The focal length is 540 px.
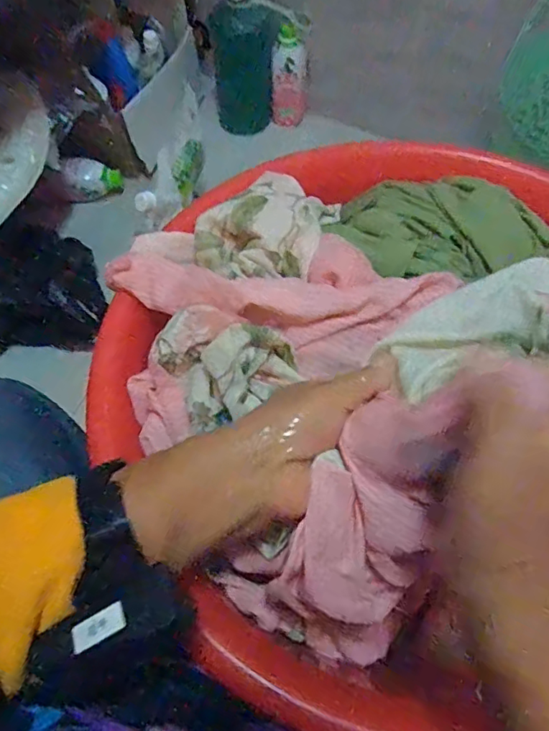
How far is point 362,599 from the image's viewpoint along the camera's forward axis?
0.986ft

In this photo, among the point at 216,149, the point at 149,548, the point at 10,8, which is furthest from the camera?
the point at 216,149

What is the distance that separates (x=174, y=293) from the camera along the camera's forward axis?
0.41 metres

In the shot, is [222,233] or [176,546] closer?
[176,546]

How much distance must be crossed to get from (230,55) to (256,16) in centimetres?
7.6

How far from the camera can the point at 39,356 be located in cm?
90.9

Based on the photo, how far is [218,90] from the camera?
1.03 metres

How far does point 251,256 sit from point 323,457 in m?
0.18

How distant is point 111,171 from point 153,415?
2.448ft

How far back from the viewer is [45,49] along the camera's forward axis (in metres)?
0.78

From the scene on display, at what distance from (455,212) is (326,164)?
0.426 feet

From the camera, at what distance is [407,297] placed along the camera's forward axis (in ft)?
1.29

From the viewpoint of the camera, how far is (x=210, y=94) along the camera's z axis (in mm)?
1049

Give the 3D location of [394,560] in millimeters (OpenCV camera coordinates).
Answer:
(65, 105, 292)

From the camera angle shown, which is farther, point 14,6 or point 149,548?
point 14,6

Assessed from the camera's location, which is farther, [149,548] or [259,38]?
[259,38]

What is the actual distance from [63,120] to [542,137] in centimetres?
76.0

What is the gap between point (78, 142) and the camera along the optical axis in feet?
2.99

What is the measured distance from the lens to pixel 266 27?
3.151 ft

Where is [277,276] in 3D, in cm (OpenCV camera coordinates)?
(0.2, -6.6, 40.0)

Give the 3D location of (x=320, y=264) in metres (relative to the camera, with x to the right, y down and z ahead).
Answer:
(0.033, -0.074, 0.398)

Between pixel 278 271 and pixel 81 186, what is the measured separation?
69.9 centimetres

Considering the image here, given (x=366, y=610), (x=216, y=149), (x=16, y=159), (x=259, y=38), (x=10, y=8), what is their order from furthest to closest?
(x=216, y=149), (x=259, y=38), (x=16, y=159), (x=10, y=8), (x=366, y=610)
